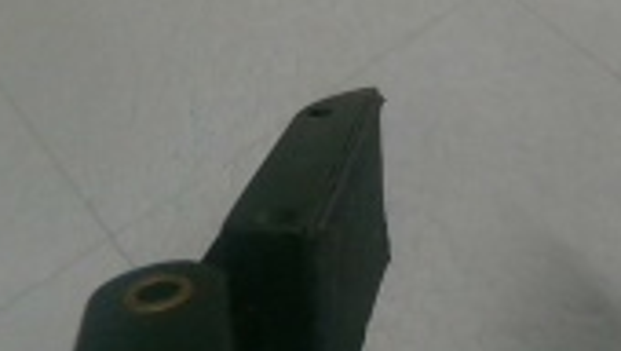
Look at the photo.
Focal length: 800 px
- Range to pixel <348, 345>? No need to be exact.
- approximately 9 cm
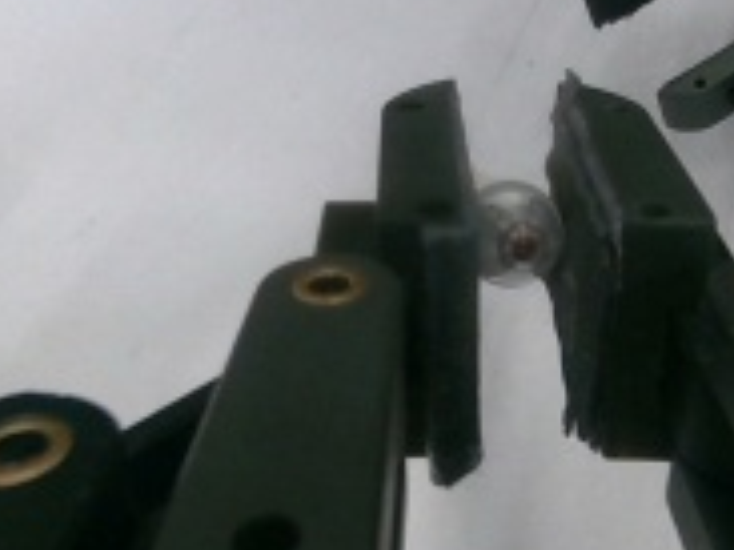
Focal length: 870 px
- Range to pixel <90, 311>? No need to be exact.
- approximately 24 cm
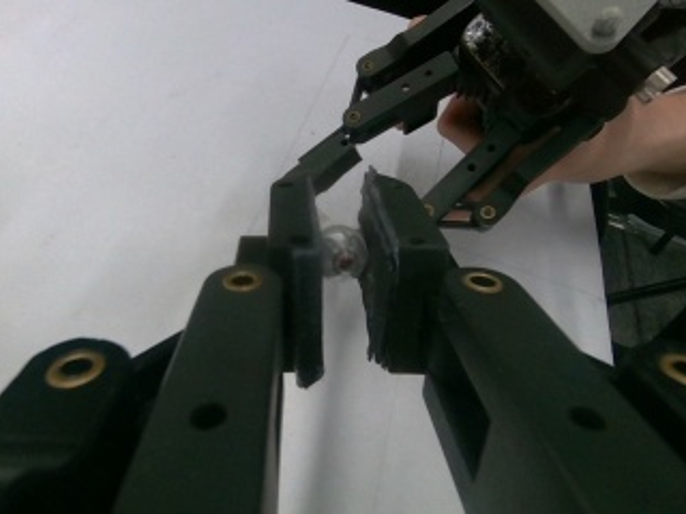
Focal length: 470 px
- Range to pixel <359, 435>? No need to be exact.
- approximately 20 cm
